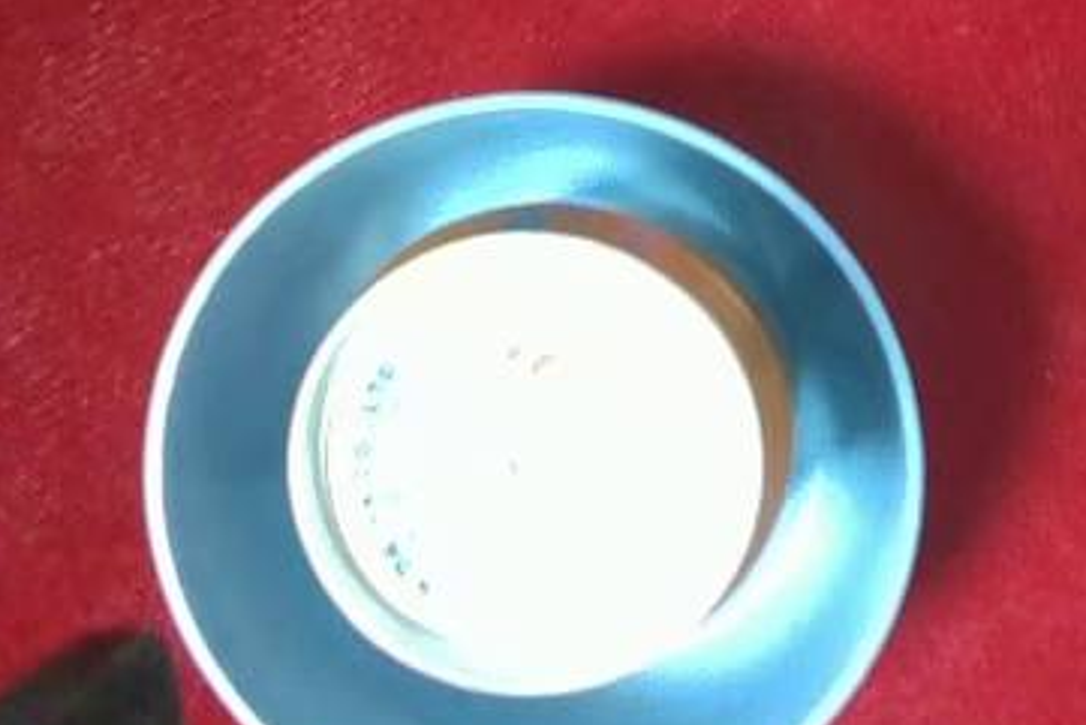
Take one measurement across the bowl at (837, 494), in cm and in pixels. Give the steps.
True size ≈ 11.3 cm
Edges: (145, 475), (922, 475)
Size in pixels = 922 − 145 = 777 px
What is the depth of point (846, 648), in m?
0.278
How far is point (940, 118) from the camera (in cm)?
32.2
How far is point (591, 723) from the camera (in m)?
0.302
